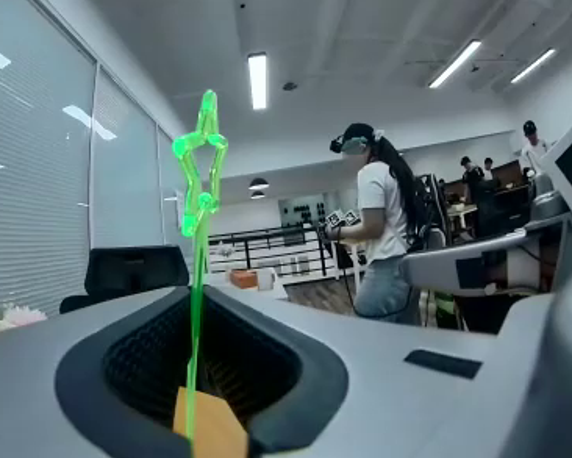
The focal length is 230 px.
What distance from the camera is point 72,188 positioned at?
2.753 ft

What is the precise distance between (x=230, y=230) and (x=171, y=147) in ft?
9.143

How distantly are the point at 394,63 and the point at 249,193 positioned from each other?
13.182ft

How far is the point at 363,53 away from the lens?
3584 millimetres

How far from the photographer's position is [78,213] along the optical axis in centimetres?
89.4

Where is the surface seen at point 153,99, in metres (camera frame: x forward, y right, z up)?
(2.024, -1.384, 1.411)

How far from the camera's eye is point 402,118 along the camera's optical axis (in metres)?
4.664

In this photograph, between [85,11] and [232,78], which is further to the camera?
[232,78]

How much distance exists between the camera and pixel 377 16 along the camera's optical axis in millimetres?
2755

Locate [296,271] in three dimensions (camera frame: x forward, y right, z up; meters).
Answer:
(4.974, 0.213, -0.840)

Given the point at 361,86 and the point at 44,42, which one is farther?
the point at 361,86

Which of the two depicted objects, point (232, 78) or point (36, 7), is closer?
point (36, 7)

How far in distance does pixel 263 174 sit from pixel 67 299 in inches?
173.16

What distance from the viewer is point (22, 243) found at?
21.46 inches

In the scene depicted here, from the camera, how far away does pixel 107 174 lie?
3.779 ft

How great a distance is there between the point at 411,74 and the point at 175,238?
18.352ft

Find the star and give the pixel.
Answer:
(200, 175)

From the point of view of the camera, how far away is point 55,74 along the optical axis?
0.615 metres
